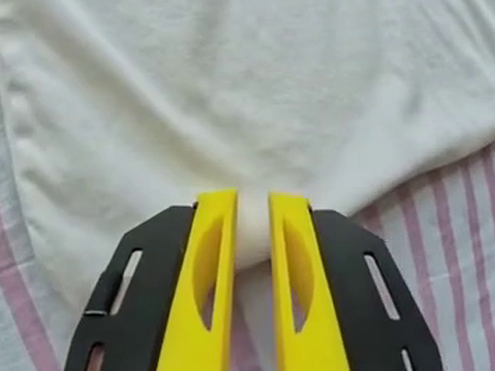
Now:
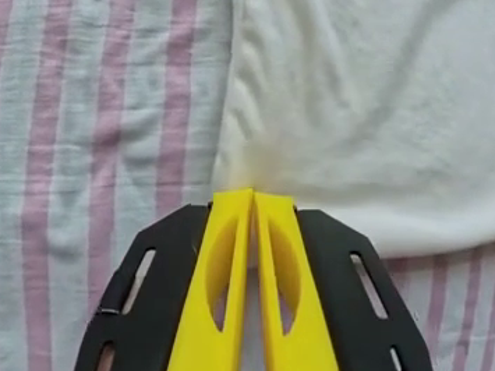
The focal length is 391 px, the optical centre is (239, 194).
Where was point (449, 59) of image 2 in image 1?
[269, 11]
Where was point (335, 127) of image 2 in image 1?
[145, 143]
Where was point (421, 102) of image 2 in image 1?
[245, 75]
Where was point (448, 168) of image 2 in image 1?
[297, 136]
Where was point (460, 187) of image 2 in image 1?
[321, 150]
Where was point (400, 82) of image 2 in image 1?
[212, 64]
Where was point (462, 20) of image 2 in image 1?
out of view
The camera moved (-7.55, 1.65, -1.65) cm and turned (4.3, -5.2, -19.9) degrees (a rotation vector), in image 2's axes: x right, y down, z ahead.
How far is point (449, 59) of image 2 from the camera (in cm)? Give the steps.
Same point in image 1: (269, 11)
Lens distortion: too large to triangulate
Depth by eye ≈ 24.4 cm
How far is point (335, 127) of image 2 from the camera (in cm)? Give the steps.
Same point in image 1: (145, 143)
Lens distortion: small
Corrected for the turn = (145, 143) rotated by (-4.3, 5.2, 19.9) degrees = (199, 150)
Shift in x = 199 - 335 = -136 px
Pixels from centre = 199 - 239 = -40 px
Depth = (focal length · move right - pixels from centre · move ahead) / shift = (391 · (-7.55) - (-40) · (-1.65)) / (-136) = (-2952.05 - 66) / (-136) = -3018.05 / (-136) = 22.2 cm
